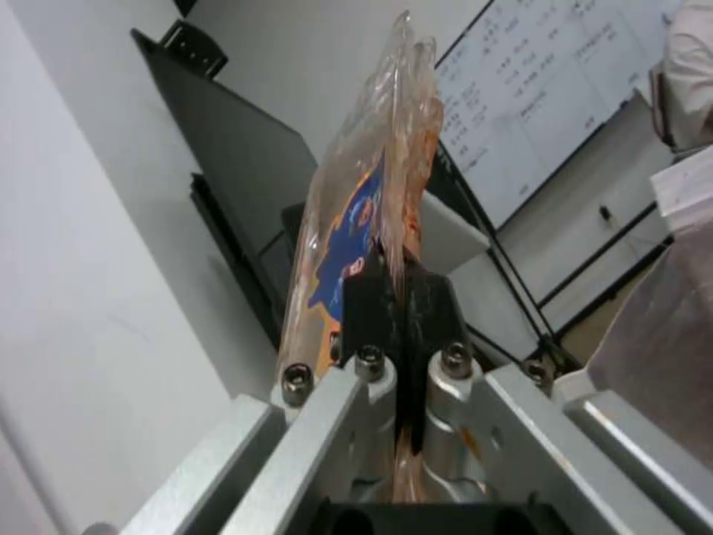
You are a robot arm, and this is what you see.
I need to know which of the surface at (596, 315) and the surface at (350, 302) is farther from the camera.

the surface at (596, 315)

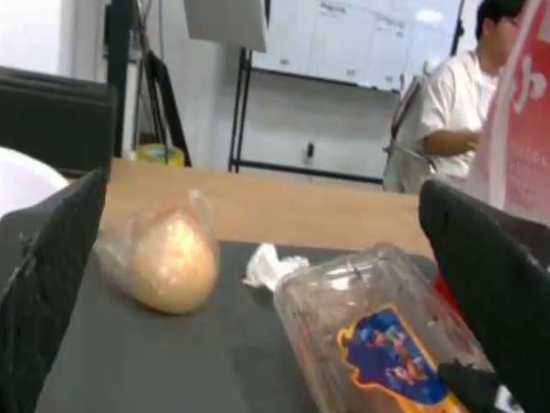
I need to know which of the surface at (261, 256) and the surface at (388, 354) is farther from the camera.

the surface at (261, 256)

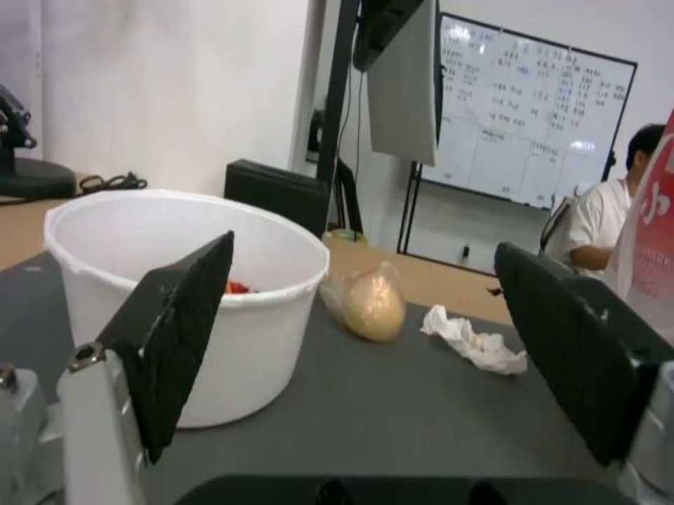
I need to know which of the surface at (147, 35) and the surface at (166, 416) is farther from the camera.

the surface at (147, 35)

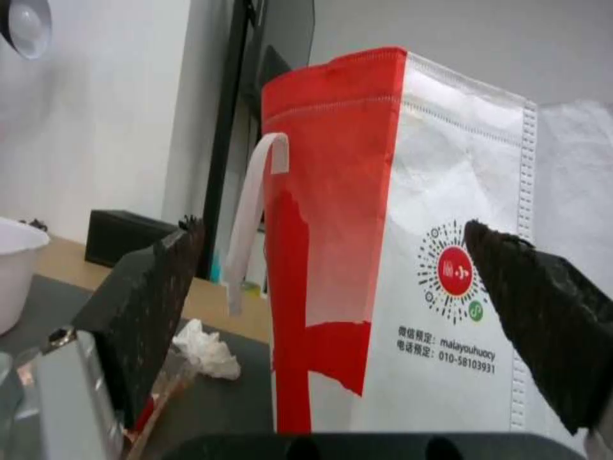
I need to know which of the surface at (152, 222) and the surface at (329, 207) is farther from the camera.

the surface at (152, 222)

